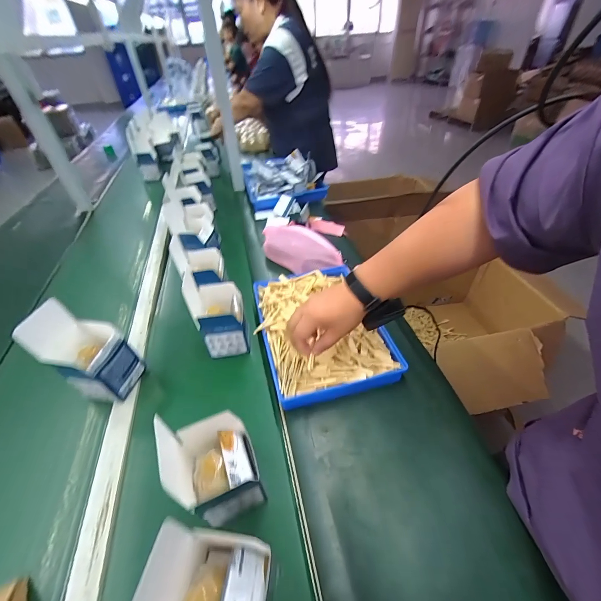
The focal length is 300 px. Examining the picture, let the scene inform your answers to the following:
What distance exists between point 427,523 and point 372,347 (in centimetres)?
26.7

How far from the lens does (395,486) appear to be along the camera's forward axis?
41.4cm

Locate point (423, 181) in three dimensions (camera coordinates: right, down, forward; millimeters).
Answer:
(644, -626, 1552)

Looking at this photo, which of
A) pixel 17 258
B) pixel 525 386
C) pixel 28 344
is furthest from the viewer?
pixel 17 258

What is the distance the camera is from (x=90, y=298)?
1096 mm

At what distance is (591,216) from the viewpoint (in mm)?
220

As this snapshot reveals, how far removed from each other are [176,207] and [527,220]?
859 millimetres

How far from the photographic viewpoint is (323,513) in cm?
40.5

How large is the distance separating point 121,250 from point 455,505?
1.28m

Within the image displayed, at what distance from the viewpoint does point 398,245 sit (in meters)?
0.41

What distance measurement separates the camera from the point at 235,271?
3.264 ft

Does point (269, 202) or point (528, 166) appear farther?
point (269, 202)

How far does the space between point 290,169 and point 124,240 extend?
71.4 centimetres

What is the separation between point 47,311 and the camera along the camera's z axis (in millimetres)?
475

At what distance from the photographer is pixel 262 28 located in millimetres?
1385

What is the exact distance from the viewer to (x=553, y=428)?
1.237ft

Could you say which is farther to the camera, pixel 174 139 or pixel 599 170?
pixel 174 139

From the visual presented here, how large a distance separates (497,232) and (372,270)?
0.516ft

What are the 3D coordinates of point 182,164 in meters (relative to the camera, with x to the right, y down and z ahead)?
(-0.484, -0.558, 1.215)

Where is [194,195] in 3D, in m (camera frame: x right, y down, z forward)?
(-0.359, -0.355, 1.000)

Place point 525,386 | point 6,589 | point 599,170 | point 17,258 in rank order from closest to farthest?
point 599,170 → point 6,589 → point 525,386 → point 17,258

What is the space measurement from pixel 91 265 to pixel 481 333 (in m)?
1.51

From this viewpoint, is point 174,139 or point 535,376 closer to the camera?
point 535,376
